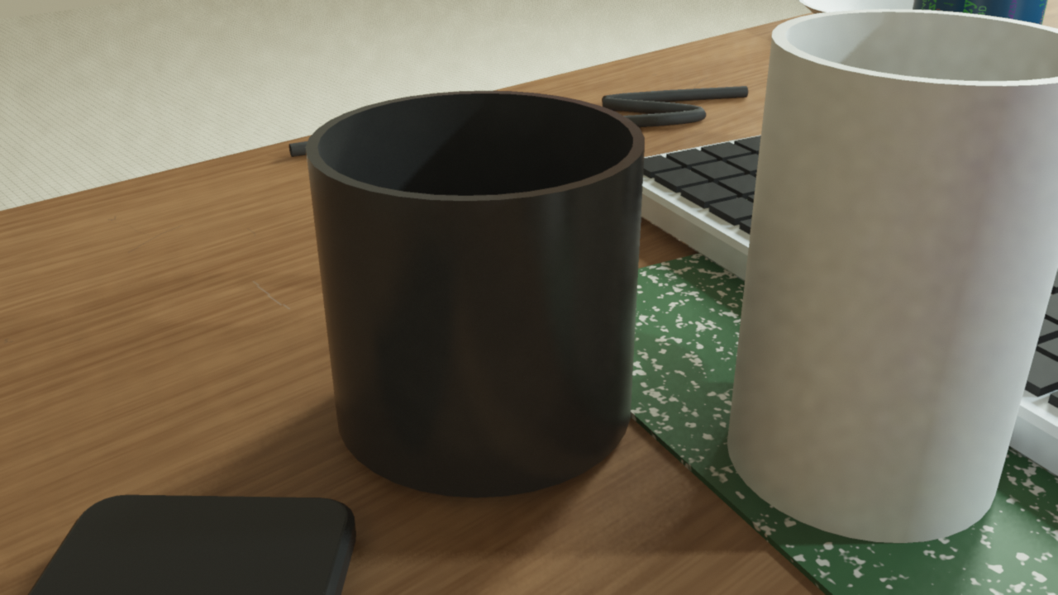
The estimated depth of the mug seen at column 479, row 287 from the camera is 22.6 cm.
Seen from the camera, the surface at column 861, row 513 lies at a depth of 23.6 cm.
The vector from the surface at column 469, row 322 to the mug seen at column 479, row 287 has a length of 1.0 cm.
